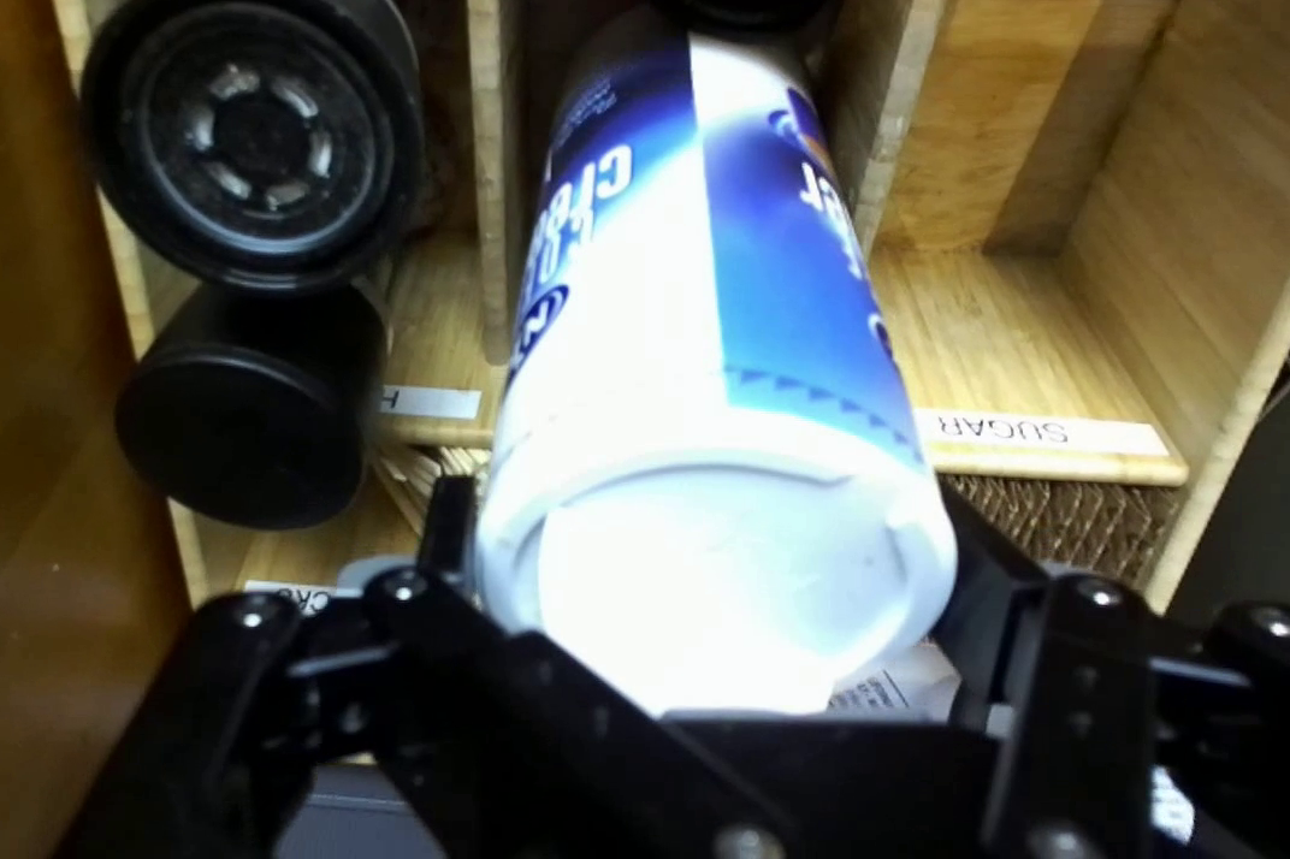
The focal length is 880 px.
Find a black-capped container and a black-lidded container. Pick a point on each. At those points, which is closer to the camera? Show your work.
Black-capped container: pixel (248, 87), depth ≈ 15.9 cm
Black-lidded container: pixel (248, 403), depth ≈ 19.7 cm
Compare the depths: 15.9 < 19.7
Answer: black-capped container
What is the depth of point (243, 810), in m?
0.085
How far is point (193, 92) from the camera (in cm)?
15.8
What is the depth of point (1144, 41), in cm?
26.4
